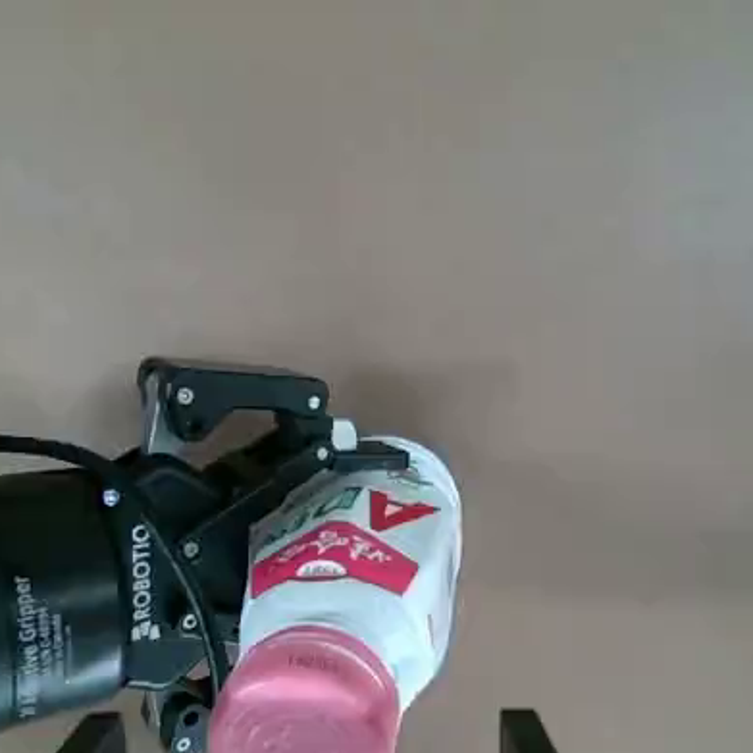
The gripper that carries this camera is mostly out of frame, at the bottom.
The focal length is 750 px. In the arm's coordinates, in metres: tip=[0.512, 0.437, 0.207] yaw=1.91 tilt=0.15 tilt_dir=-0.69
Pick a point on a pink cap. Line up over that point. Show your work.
Pink cap: at (307, 711)
Going straight down, the gripper lands at: (322, 711)
Gap right in the picture ≈ -0.003 m
Gap up in the picture ≈ 0.000 m
Picture right, in the arm's axes = (cos(yaw), sin(yaw)) = (cos(1.91), sin(1.91)) = (-0.333, 0.943)
Picture up, in the arm's axes = (-sin(yaw), cos(yaw)) = (-0.943, -0.333)
Move = gap right * picture right + gap up * picture up = -0.003 * (-0.333, 0.943) + 0.000 * (-0.943, -0.333) = (0.001, -0.003) m
Goal = tip + move = (0.512, 0.437) + (0.001, -0.003) = (0.513, 0.434) m
Distance to move = sqrt(0.001^2 + (-0.003)^2) = 0.003 m
Already lined up (within 0.02 m)? 0.003 < 0.02, so yes
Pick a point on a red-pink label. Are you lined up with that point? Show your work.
Red-pink label: at (337, 551)
Going straight down, the gripper lands at: (322, 711)
Gap right in the picture ≈ -0.005 m, after correcting for the viewing angle (in raw pixels, the point is right of the landing spot)
Gap up in the picture ≈ 0.019 m
Picture right, in the arm's axes = (cos(yaw), sin(yaw)) = (cos(1.91), sin(1.91)) = (-0.333, 0.943)
Picture up, in the arm's axes = (-sin(yaw), cos(yaw)) = (-0.943, -0.333)
Move = gap right * picture right + gap up * picture up = -0.005 * (-0.333, 0.943) + 0.019 * (-0.943, -0.333) = (-0.016, -0.011) m
Goal = tip + move = (0.512, 0.437) + (-0.016, -0.011) = (0.496, 0.426) m
Distance to move = sqrt((-0.016)^2 + (-0.011)^2) = 0.019 m
Lined up (within 0.02 m)? 0.019 < 0.02, so yes
